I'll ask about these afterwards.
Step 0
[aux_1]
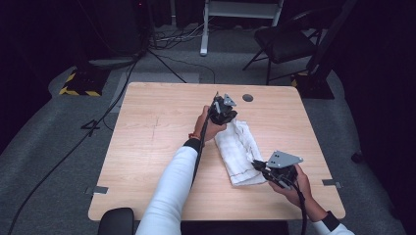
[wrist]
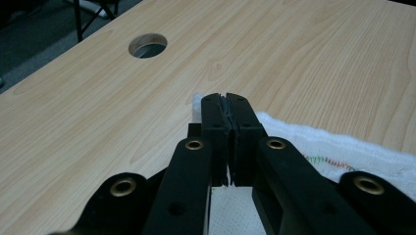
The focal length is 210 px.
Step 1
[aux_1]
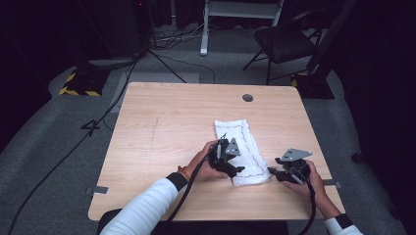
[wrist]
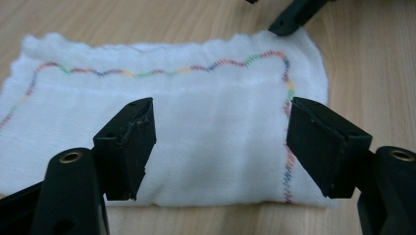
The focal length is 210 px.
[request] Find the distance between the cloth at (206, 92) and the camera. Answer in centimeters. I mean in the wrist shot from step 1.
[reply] I'd say 17.6 cm.
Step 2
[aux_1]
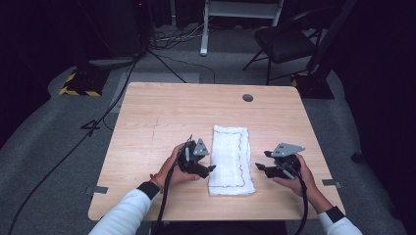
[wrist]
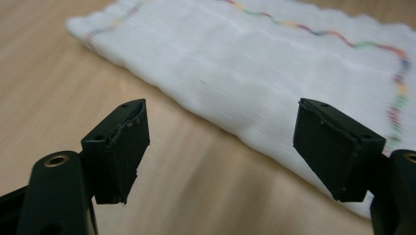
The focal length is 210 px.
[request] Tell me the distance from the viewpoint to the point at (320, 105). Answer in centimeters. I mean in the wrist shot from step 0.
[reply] 20.6 cm from the camera.
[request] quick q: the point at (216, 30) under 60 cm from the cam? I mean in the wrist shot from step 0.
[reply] Yes
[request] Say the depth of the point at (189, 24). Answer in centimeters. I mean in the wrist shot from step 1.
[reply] Approximately 21.8 cm.
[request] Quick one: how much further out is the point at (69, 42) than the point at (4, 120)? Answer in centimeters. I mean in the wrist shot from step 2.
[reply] That's about 3.4 cm.
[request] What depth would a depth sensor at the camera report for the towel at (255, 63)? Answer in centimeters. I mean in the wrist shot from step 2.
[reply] About 16.8 cm from the camera.
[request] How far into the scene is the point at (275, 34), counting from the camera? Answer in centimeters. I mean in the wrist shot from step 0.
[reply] That's 27.0 cm.
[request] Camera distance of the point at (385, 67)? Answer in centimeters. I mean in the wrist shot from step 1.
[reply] 17.6 cm from the camera.
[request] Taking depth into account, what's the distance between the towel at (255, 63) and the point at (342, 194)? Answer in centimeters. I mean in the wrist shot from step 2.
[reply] Roughly 11.9 cm.
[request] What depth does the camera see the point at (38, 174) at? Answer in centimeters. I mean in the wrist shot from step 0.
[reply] Its depth is about 18.0 cm.
